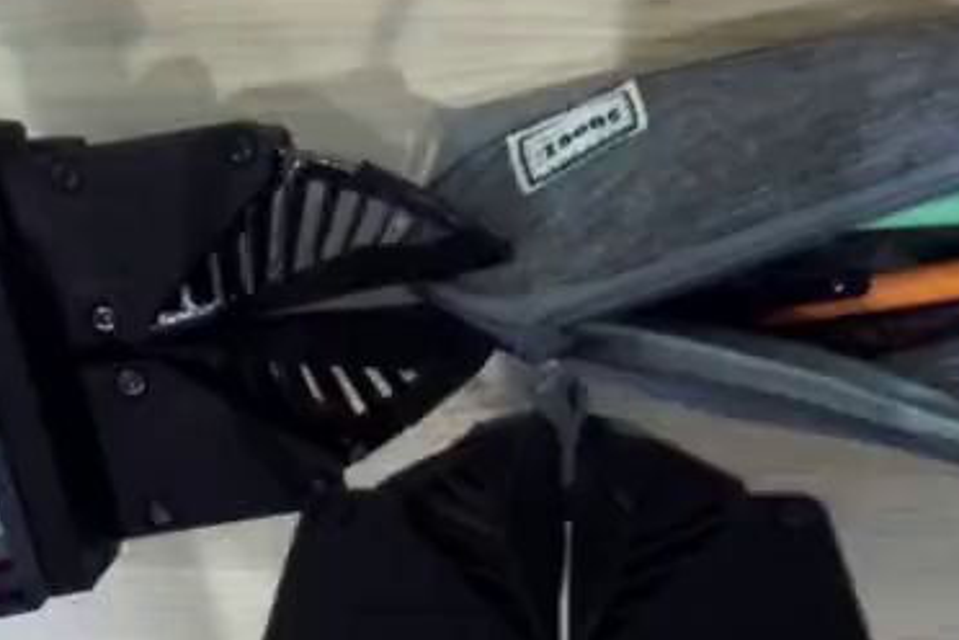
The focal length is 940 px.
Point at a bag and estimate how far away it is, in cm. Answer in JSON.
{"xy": [658, 181], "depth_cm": 21.6}
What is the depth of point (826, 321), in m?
0.251
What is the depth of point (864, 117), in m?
0.203
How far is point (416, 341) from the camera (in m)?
0.223
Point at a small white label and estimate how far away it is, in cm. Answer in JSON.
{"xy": [573, 138], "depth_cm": 23.4}
